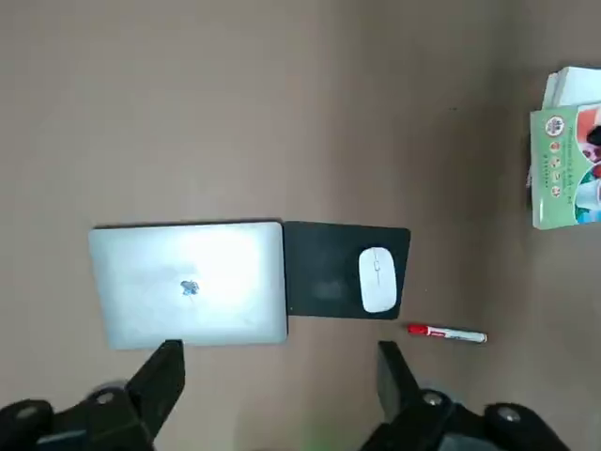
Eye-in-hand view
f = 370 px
How much lateral travel brings the tool tip in line with the white mouse? No need to be exact.

Right by 0.12 m.

The white mouse — how far ahead of the fingertips along the approach axis? No need to be exact.

~0.42 m.

